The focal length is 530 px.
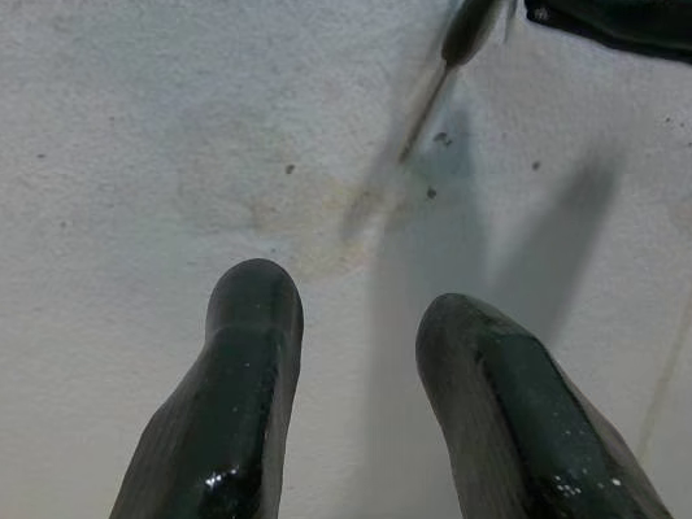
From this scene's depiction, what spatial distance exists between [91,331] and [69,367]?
2.5cm

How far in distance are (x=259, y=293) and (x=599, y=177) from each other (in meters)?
0.227

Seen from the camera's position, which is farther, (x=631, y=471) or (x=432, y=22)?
(x=432, y=22)

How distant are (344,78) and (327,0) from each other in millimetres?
29

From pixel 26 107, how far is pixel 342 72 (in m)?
0.123

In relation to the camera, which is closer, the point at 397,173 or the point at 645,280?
the point at 397,173

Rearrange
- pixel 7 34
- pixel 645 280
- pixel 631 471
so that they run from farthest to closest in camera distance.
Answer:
pixel 645 280 > pixel 7 34 > pixel 631 471

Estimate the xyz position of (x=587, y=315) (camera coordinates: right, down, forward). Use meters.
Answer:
(0.136, 0.032, 0.302)

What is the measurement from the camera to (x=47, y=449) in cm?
26.9

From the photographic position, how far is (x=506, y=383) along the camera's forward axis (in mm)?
68

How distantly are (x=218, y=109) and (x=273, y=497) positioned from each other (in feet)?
0.588

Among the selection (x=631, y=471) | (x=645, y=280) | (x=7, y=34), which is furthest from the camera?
(x=645, y=280)

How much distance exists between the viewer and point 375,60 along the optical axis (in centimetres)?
21.9

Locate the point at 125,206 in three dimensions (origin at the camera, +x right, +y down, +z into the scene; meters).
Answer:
(-0.094, -0.022, 0.223)

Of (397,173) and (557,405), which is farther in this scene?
(397,173)

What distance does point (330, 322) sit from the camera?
0.269 m

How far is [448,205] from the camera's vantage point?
0.836ft

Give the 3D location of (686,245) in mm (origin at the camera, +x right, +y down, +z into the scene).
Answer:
(186, -7, 295)

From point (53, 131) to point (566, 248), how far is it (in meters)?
0.245

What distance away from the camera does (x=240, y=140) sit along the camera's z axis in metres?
0.221

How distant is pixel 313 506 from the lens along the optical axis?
324 mm

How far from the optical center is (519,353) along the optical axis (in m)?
0.072

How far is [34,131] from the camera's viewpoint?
0.665 feet
